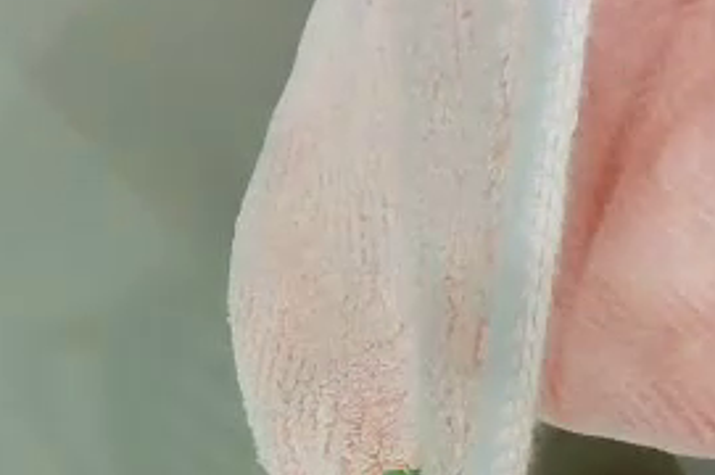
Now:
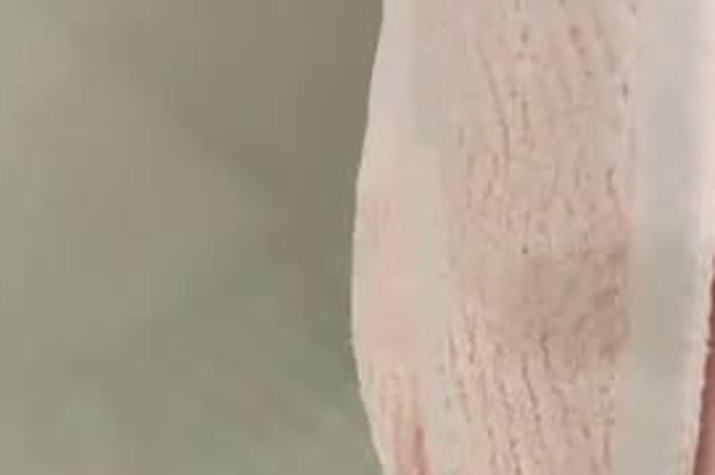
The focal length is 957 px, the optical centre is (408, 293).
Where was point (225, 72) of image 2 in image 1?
[249, 27]
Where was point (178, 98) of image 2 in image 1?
[197, 51]
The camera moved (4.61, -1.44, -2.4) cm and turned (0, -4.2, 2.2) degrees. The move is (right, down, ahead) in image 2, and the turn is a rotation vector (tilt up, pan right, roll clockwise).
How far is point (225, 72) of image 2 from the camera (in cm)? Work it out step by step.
In image 1: (249, 27)
Lens distortion: too large to triangulate
Depth ≈ 49.1 cm
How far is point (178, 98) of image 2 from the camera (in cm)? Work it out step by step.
In image 1: (197, 51)
Lens distortion: too large to triangulate
Depth ≈ 49.0 cm
